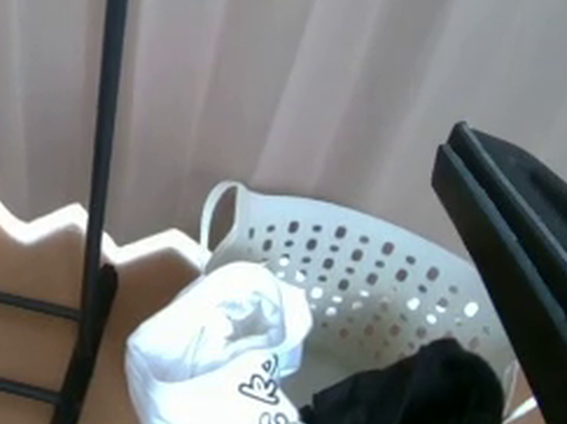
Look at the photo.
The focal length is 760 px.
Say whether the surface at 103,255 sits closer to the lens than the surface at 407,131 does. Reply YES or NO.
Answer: NO
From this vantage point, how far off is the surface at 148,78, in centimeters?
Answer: 112.1 cm
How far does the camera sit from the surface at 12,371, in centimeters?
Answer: 116.9 cm
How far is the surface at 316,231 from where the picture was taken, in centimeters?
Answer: 116.4 cm
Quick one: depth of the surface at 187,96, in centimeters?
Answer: 117.3 cm
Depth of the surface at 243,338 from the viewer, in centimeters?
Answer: 90.9 cm
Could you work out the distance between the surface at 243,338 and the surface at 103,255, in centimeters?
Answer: 54.5 cm
